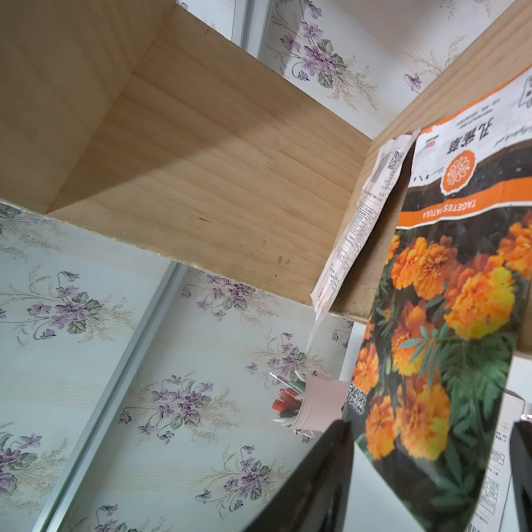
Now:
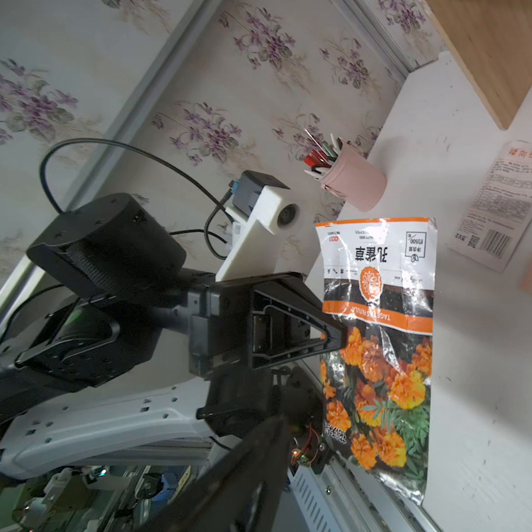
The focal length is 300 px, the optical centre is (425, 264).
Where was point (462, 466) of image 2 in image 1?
out of view
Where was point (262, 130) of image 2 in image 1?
[234, 372]
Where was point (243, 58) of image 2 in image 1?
[208, 315]
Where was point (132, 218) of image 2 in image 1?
moved
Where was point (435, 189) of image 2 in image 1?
hidden
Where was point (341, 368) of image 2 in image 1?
moved
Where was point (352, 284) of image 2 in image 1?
moved
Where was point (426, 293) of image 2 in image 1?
moved
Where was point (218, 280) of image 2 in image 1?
out of view
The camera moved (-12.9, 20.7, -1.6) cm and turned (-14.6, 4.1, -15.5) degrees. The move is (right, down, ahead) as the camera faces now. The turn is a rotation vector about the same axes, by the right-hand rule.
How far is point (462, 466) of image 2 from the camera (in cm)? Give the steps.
Same point in image 1: out of view, so can't triangulate
Depth by eye: about 30.1 cm
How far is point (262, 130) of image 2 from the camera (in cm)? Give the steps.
Same point in image 1: (234, 372)
Lens distortion: small, but non-square pixels can throw off triangulation
Depth by eye: about 66.5 cm
